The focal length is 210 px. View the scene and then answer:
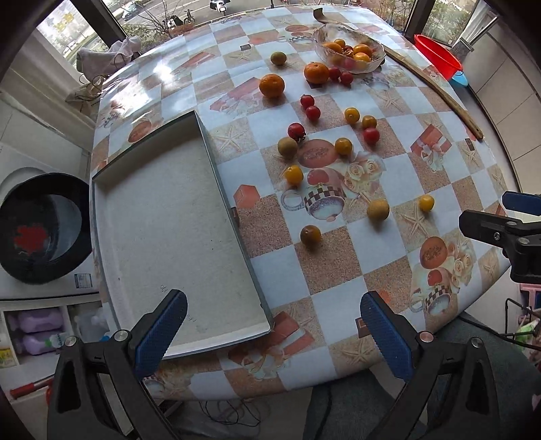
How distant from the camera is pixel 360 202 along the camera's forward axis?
24.0cm

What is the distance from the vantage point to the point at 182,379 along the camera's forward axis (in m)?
0.221

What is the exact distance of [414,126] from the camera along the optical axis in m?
0.246

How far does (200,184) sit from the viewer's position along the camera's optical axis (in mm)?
256

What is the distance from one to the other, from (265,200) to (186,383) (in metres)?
0.281

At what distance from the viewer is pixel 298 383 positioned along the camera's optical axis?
0.690 feet

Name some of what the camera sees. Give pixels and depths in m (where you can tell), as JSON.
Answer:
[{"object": "long wooden stick", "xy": [441, 91]}, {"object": "washing machine", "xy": [41, 227]}, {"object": "glass bowl", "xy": [375, 63]}, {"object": "empty grey tray", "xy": [162, 217], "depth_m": 0.254}]

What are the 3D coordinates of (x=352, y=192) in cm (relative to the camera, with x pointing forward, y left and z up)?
(24.2, -9.9, 4.8)

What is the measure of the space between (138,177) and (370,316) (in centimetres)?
33.8

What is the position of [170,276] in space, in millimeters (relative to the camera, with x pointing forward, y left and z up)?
(242, 131, -58)

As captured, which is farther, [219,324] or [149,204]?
[149,204]

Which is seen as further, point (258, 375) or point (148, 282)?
point (148, 282)

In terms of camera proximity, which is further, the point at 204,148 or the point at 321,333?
the point at 204,148

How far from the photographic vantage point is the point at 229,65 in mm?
289

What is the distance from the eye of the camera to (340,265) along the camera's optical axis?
0.232 meters

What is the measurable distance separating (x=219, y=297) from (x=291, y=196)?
0.488ft

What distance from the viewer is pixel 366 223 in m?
0.236

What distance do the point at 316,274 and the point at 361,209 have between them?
96mm
